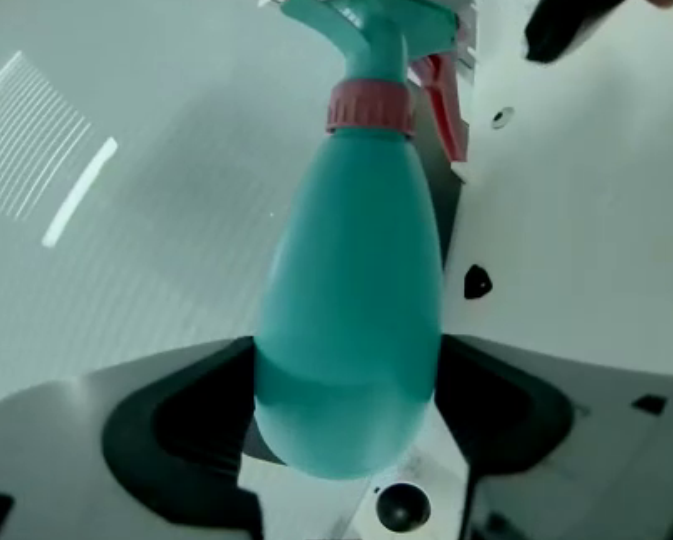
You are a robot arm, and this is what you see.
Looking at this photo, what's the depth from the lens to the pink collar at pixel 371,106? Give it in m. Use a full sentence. The pink collar at pixel 371,106 sits 0.063 m from the camera.
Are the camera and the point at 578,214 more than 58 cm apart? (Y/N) N
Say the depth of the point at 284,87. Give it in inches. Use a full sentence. Looking through the camera, the point at 284,87 is about 17.0 in away.
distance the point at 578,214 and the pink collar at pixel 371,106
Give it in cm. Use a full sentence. A straight line from the point at 578,214 to the pink collar at pixel 371,106 would be 38.4 cm long.
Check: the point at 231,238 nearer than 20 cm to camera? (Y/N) N
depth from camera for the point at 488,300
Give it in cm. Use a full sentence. The distance between the lens and the point at 488,300 is 37.7 cm.
